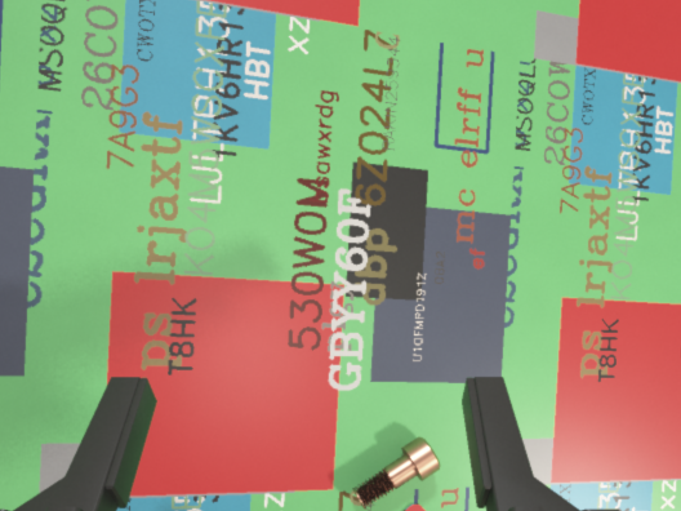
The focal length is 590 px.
Say whether the arm needs to shift left or right to align with point (516, 114).
right
How far does the bolt lie from the point of view of this shot? (Unit: metres) Number only.
0.187
How far apart are the jaw tips and point (218, 372)? (Unit: metres) Number only.
0.050
Approach-axis distance from fingertips to point (182, 217), please. (Unit: metres) Number only.
0.058
For alignment with the bolt, what lateral step should the arm take? (Unit: metres) Number only. Use signs: + is right.
+0.025
Gripper aimed at point (182, 217), within 0.03m? Answer yes or no.
No.
